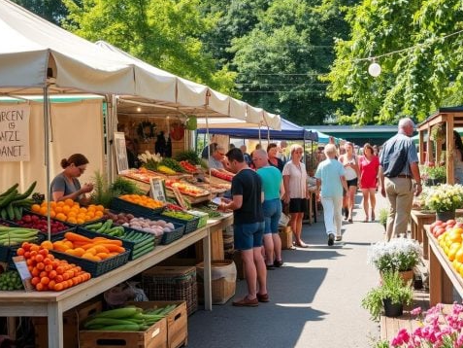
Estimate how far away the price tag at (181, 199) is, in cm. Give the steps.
Opposite edges: (173, 186), (186, 209)
True size ≈ 35.7 cm
Apparent size = √((186 - 173)² + (209 - 186)²) = 26 px
Focal length ≈ 680 px
Depth = focal length × true size / apparent size = 680 × 35.7 / 26 = 933.7 cm
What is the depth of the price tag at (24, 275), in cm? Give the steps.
Opposite edges: (17, 256), (31, 290)
True size ≈ 25.7 cm
Apparent size = √((31 - 17)² + (290 - 256)²) = 37 px
Depth = focal length × true size / apparent size = 680 × 25.7 / 37 = 472.3 cm
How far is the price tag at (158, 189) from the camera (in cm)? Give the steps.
Opposite edges: (156, 177), (158, 201)
True size ≈ 31.2 cm
Apparent size = √((158 - 156)² + (201 - 177)²) = 24 px
Depth = focal length × true size / apparent size = 680 × 31.2 / 24 = 884.0 cm
